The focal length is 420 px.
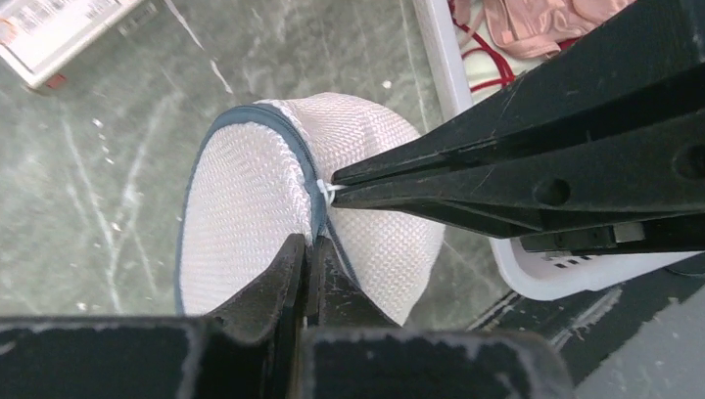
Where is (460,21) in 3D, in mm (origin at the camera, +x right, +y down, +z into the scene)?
(92, -152, 362)

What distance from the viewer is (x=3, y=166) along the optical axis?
0.304m

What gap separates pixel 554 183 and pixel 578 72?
0.101 feet

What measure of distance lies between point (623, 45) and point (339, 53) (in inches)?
11.00

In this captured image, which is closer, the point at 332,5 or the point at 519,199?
the point at 519,199

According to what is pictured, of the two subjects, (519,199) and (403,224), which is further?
(403,224)

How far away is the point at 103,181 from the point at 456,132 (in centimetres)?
29.2

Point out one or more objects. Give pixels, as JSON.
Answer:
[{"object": "round white mesh laundry bag", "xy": [231, 210]}]

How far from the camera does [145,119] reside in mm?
326

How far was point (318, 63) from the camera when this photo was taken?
0.356 m

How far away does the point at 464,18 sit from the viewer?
364 mm

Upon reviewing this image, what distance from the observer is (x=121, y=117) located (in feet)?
1.057

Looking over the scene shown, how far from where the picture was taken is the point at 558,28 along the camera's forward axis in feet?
1.169

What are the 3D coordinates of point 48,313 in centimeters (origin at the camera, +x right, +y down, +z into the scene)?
(-23.5, 8.8, 31.3)

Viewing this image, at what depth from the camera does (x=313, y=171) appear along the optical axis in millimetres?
166

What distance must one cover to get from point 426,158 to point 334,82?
236mm

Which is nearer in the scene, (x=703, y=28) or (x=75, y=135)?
(x=703, y=28)

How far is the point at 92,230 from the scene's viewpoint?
0.319m
